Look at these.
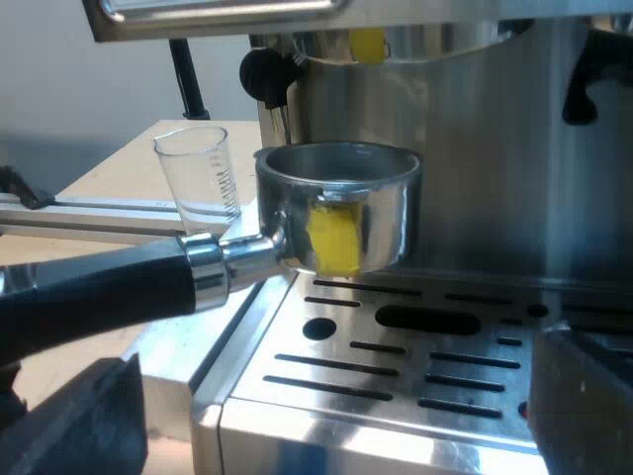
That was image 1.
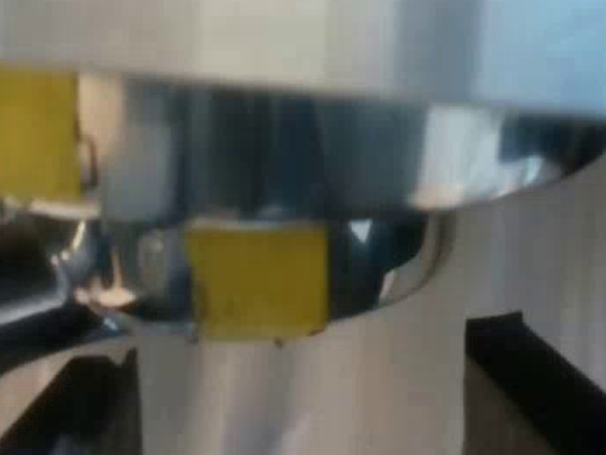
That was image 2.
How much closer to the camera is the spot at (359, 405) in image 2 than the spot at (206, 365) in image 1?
12.8 cm
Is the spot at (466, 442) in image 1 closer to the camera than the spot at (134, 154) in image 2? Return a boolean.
false
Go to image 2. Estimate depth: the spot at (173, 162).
9.4 cm
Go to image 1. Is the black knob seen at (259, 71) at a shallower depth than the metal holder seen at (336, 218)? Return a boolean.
false
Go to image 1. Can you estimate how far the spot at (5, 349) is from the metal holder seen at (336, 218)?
10.4 cm
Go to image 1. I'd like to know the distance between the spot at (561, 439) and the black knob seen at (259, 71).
25.8 cm
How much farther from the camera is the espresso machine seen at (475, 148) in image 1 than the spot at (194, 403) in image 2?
10.0 cm
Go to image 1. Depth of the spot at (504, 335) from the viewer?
30.8 cm
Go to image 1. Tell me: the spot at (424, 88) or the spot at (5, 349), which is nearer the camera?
the spot at (5, 349)
